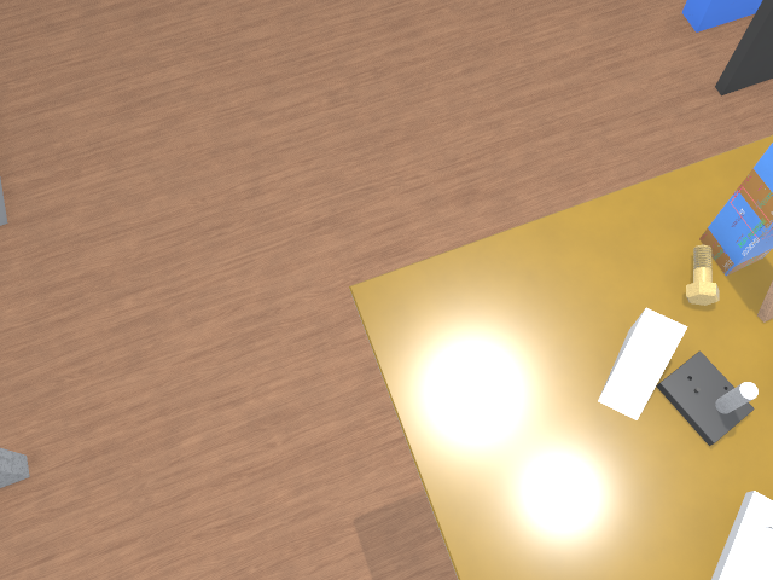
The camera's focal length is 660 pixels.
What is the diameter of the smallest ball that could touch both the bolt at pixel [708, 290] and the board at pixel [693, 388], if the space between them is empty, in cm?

approx. 5.8 cm

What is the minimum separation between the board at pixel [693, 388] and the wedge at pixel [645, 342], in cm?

approx. 0.4 cm

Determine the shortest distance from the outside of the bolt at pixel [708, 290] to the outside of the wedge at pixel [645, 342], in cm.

approx. 5.8 cm

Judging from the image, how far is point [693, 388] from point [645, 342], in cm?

approx. 7.5 cm

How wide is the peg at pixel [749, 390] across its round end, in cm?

approx. 1.7 cm

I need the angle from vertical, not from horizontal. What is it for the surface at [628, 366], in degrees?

approx. 53 degrees

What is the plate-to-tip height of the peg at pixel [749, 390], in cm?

approx. 6.1 cm

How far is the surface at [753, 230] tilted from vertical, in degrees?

approx. 0 degrees

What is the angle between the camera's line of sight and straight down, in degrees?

approx. 24 degrees

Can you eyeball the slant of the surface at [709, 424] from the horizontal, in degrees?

approx. 1 degree

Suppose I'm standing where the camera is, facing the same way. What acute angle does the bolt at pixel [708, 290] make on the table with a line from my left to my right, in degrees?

approx. 79 degrees

